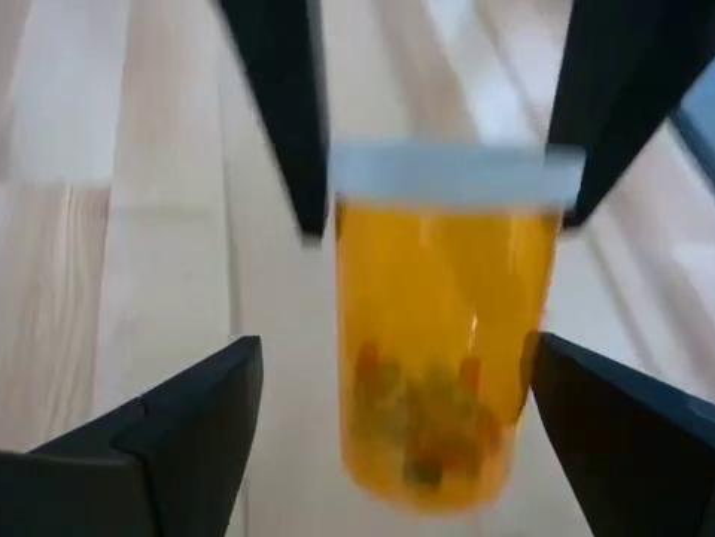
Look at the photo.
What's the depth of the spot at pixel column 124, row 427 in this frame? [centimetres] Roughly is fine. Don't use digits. six centimetres
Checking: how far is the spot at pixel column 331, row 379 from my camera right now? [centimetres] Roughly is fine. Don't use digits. seventeen centimetres
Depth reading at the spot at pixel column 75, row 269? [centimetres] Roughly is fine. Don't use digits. seventeen centimetres
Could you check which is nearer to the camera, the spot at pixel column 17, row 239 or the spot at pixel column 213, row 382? the spot at pixel column 213, row 382
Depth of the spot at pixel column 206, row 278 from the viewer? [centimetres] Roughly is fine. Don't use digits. eighteen centimetres
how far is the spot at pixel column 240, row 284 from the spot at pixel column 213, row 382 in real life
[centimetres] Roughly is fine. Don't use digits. ten centimetres
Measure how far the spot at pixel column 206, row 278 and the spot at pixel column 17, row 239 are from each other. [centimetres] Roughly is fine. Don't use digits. seven centimetres
